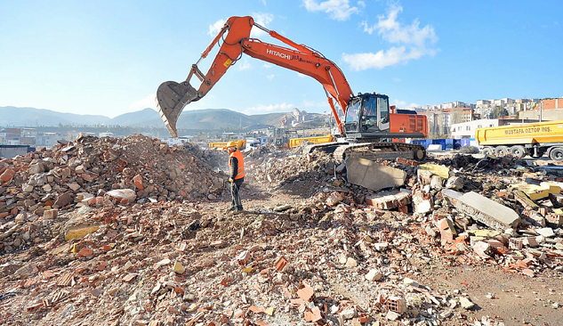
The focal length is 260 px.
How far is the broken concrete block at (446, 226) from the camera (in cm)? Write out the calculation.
Edges: (437, 226), (454, 226)
Real span ≈ 28.9 cm
Span in pixels = 454 − 437 = 17 px
Depth = focal length × real span / span in pixels = 260 × 28.9 / 17 = 442.0 cm
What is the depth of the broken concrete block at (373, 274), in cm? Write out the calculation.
Edges: (364, 275), (382, 275)
Real span ≈ 22.0 cm
Span in pixels = 382 − 364 = 18 px
Depth = focal length × real span / span in pixels = 260 × 22.0 / 18 = 317.8 cm
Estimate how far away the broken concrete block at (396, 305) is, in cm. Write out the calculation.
Edges: (386, 305), (406, 305)
Real span ≈ 20.6 cm
Span in pixels = 406 − 386 = 20 px
Depth = focal length × real span / span in pixels = 260 × 20.6 / 20 = 267.8 cm
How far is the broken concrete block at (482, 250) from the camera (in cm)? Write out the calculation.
Edges: (472, 247), (490, 247)
Real span ≈ 26.7 cm
Span in pixels = 490 − 472 = 18 px
Depth = focal length × real span / span in pixels = 260 × 26.7 / 18 = 385.7 cm
